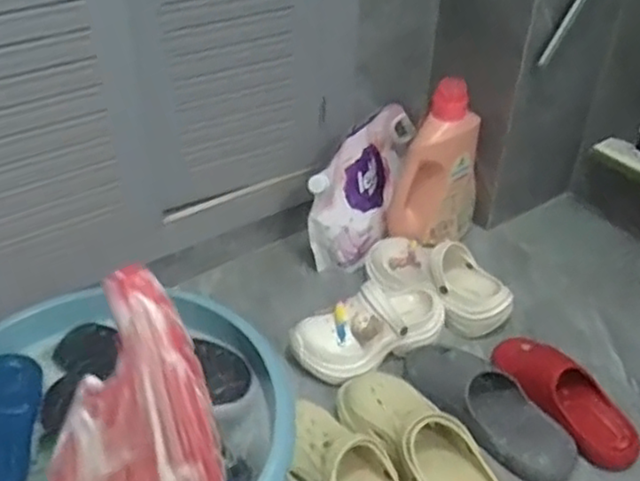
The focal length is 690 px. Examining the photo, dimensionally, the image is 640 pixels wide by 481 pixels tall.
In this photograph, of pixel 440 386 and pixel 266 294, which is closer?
pixel 440 386

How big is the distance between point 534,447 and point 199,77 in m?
0.723

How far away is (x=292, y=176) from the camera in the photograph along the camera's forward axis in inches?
49.26

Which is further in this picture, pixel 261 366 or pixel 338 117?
pixel 338 117

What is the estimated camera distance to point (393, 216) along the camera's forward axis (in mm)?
1274

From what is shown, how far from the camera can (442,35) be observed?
4.227 ft

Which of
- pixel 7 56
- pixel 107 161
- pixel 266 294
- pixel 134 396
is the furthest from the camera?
pixel 266 294

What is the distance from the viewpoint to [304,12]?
1.097 meters

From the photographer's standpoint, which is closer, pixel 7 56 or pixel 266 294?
pixel 7 56

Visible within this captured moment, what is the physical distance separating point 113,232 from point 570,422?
73.4 cm

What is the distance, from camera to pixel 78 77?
934 millimetres

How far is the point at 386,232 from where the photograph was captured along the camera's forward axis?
129.0cm

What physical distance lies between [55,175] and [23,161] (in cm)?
4.7

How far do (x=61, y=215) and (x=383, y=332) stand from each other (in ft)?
1.670

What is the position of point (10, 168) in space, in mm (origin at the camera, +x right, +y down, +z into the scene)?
(-422, -98, 935)

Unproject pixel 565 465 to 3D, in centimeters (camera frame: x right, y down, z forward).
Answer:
(33.8, 31.0, 94.7)

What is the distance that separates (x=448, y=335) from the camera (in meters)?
1.166

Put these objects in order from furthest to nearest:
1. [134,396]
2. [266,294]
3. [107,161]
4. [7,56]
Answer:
[266,294] > [107,161] > [7,56] > [134,396]

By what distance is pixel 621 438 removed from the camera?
3.167 feet

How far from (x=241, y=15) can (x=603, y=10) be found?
69.7 centimetres

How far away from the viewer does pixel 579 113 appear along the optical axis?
4.541 feet

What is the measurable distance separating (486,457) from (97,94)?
736 millimetres

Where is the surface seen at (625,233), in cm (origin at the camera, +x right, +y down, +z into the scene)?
(60.6, -1.3, 136.3)
